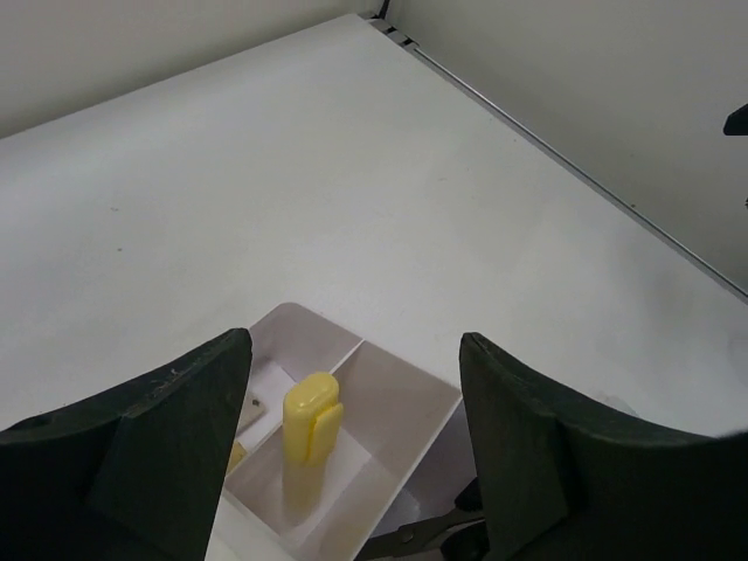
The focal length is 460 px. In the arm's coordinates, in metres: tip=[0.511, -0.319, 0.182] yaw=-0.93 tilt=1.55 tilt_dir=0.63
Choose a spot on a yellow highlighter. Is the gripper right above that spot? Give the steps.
Yellow highlighter: at (310, 427)
Where the gripper would land: (323, 384)
Offset right in the picture: about -0.001 m
Offset up in the picture: about -0.013 m
Picture right, in the arm's axes = (cos(yaw), sin(yaw)) = (cos(-0.93), sin(-0.93)) = (0.598, -0.802)
Picture up, in the arm's axes = (-sin(yaw), cos(yaw)) = (0.802, 0.598)
Move = offset right * picture right + offset up * picture up = -0.001 * (0.598, -0.802) + (-0.013) * (0.802, 0.598) = (-0.011, -0.007) m
New position = tip + move = (0.511, -0.319) + (-0.011, -0.007) = (0.500, -0.326) m
Length of the move = sqrt((-0.011)^2 + (-0.007)^2) = 0.013 m
Lined up (within 0.02 m)? 0.013 < 0.02, so yes
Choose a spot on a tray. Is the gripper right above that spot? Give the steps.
Tray: at (403, 366)
Where the gripper would land: (323, 384)
Offset right in the picture: about 0.043 m
Offset up in the picture: about 0.026 m
Picture right, in the arm's axes = (cos(yaw), sin(yaw)) = (cos(-0.93), sin(-0.93)) = (0.598, -0.802)
Picture up, in the arm's axes = (-sin(yaw), cos(yaw)) = (0.802, 0.598)
Move = offset right * picture right + offset up * picture up = 0.043 * (0.598, -0.802) + 0.026 * (0.802, 0.598) = (0.047, -0.019) m
New position = tip + move = (0.511, -0.319) + (0.047, -0.019) = (0.558, -0.338) m
Length of the move = sqrt(0.047^2 + (-0.019)^2) = 0.051 m
Lined up (within 0.02 m)? 0.051 >= 0.02, so no
